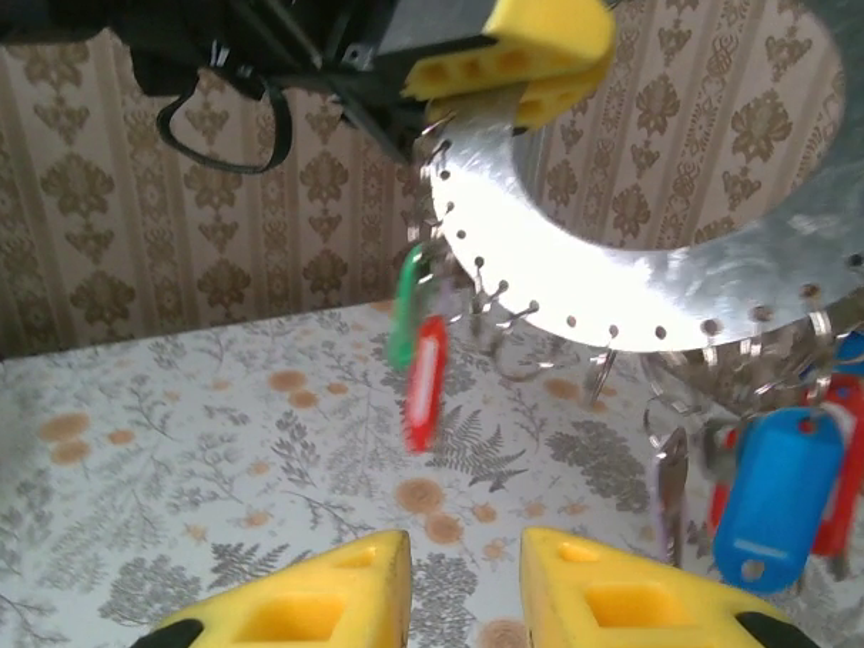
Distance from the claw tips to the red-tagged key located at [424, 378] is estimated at 3 inches.
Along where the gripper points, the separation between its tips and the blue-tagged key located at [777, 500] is 1 inch.
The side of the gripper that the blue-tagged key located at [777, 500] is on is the right.
